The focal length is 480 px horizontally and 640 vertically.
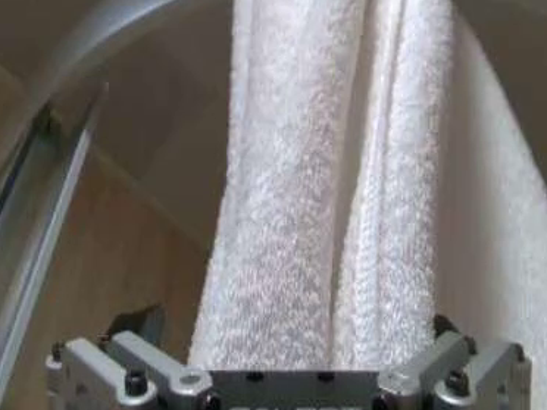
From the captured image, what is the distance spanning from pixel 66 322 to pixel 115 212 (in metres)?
0.210

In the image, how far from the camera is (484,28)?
80.1 cm

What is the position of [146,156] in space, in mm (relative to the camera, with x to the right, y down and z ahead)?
(-263, -77, 980)

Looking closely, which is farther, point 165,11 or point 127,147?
point 127,147

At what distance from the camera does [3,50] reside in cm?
85.8

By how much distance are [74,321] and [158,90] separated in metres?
0.350

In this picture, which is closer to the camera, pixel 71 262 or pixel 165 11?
pixel 165 11

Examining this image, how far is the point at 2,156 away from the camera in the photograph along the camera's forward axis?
0.513m

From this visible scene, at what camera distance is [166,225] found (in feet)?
3.551

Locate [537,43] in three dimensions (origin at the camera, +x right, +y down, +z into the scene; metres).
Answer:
(0.450, -0.207, 0.814)

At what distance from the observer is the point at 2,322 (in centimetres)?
33.4

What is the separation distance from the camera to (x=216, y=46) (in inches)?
32.56

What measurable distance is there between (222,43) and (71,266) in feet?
1.385

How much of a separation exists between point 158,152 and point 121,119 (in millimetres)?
91

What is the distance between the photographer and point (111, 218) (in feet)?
3.227

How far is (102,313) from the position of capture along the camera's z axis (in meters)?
0.903
